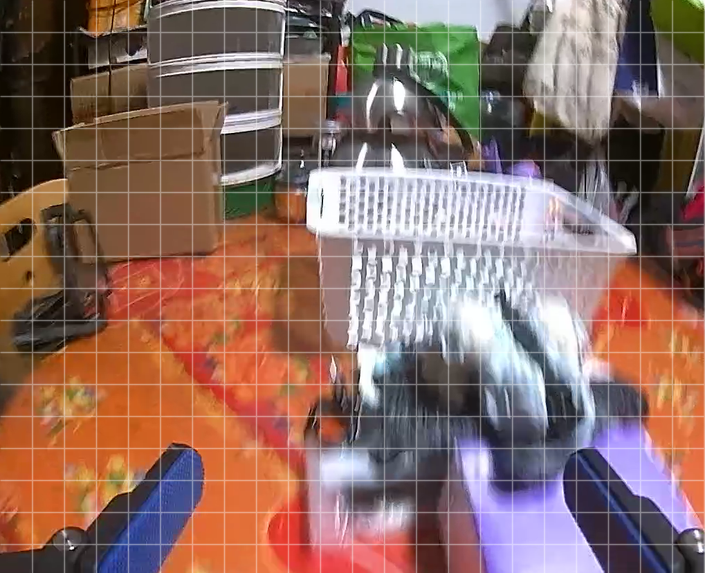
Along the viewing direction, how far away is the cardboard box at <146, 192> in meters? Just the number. 0.502
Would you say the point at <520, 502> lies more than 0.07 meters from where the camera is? Yep
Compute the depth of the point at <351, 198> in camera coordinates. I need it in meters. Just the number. 0.502
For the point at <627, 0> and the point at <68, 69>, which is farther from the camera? point at <68, 69>
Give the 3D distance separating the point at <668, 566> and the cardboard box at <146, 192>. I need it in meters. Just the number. 0.586
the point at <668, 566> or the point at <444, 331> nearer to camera point at <668, 566>
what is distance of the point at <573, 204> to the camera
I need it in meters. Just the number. 0.441
